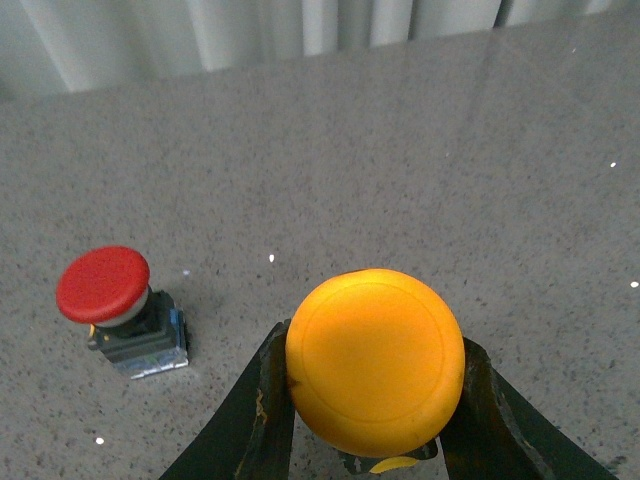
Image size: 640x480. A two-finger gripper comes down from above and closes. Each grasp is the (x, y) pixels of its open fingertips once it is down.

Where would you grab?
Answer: [[63, 356], [181, 278]]

